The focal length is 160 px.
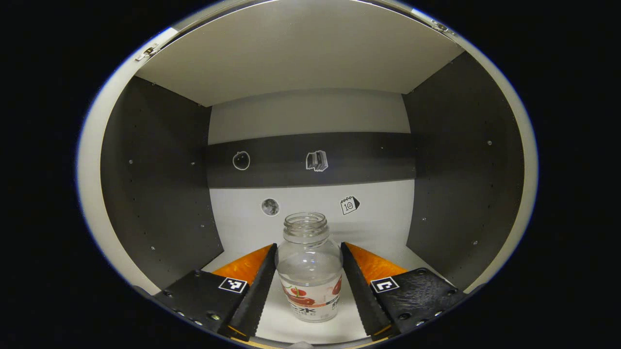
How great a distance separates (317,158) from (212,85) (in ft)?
0.879

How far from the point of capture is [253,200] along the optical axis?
0.295m

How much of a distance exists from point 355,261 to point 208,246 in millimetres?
329

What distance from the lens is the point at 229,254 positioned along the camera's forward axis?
30.6 cm

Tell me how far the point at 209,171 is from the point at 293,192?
0.197 metres

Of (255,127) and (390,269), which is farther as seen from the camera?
(255,127)

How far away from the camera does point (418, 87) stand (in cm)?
21.1

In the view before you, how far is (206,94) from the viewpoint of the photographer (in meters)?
0.225

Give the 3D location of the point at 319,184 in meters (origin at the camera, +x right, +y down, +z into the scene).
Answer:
(0.018, 0.017, 0.293)

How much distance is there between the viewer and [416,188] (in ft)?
0.922

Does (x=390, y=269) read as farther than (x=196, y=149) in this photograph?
No

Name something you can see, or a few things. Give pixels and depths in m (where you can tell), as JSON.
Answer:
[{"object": "bottle", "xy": [309, 269], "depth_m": 0.100}, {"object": "smooth matt white cabinet floor", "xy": [311, 325]}]

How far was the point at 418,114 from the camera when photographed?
241mm

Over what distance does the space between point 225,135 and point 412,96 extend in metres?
0.423

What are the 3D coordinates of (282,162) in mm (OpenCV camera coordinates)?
(-53, -31, 290)

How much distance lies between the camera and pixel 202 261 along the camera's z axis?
22.5 centimetres

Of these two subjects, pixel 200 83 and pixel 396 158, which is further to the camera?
pixel 396 158

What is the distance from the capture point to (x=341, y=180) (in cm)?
29.2
